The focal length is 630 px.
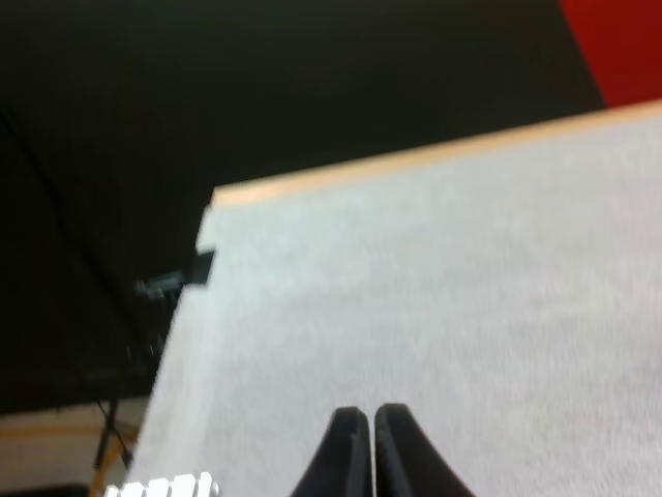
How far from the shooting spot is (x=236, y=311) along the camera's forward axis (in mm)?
631

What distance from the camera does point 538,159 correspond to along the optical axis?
74.4 centimetres

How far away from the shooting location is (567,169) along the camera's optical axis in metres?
0.71

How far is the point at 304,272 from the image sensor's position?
66.1 cm

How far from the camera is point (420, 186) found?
0.75 meters

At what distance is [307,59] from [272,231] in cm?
39.3

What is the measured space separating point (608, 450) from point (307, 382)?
0.772 feet

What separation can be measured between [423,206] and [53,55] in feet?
2.23

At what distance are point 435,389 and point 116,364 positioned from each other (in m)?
1.12

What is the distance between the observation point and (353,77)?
102.3 cm

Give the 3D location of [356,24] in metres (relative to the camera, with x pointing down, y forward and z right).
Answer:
(-0.364, 0.979, 0.019)

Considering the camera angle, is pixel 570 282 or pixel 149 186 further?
pixel 149 186

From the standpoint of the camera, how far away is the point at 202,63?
101.5 cm

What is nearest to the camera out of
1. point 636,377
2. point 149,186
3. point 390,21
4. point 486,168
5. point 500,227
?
point 636,377

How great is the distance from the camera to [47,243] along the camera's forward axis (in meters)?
1.23

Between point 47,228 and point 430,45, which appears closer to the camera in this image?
point 430,45

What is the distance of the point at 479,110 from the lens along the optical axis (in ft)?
3.51

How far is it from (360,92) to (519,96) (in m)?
0.27

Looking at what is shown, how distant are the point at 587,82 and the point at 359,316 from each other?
0.70 metres

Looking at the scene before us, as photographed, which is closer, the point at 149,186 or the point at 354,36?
the point at 354,36

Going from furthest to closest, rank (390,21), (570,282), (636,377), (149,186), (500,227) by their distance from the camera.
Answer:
(149,186), (390,21), (500,227), (570,282), (636,377)

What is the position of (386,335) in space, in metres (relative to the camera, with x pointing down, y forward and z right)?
(0.068, 0.558, 0.037)

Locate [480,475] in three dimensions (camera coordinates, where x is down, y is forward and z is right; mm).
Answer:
(146, 430, 92)
